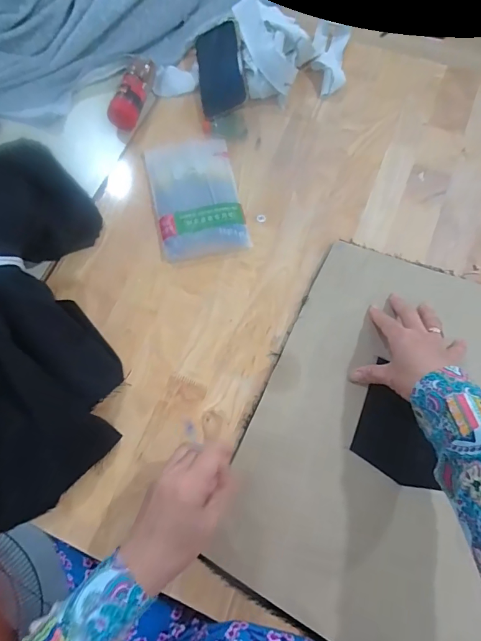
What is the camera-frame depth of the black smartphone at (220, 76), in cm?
59.6
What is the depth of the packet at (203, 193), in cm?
54.9
